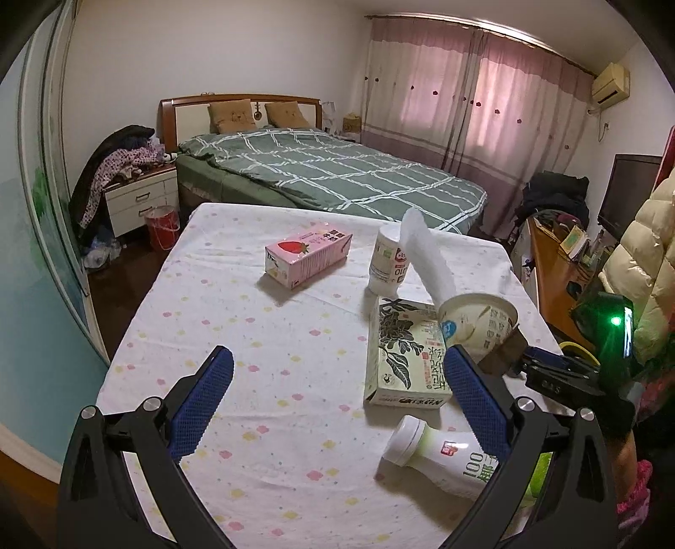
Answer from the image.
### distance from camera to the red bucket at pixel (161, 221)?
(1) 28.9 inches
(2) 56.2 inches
(2) 56.2 inches

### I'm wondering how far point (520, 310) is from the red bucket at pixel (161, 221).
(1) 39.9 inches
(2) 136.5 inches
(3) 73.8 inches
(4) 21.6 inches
(3) 73.8 inches

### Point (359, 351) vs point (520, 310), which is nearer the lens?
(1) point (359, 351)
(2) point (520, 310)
(1) point (359, 351)

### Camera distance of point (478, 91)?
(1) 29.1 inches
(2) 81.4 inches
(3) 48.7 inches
(2) 81.4 inches

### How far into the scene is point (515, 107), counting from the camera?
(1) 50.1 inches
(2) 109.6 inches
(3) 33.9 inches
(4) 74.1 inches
(4) 74.1 inches

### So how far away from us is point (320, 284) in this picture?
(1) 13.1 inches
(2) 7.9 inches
(1) 13.1 inches

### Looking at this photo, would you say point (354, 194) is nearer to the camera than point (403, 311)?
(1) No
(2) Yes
(1) No

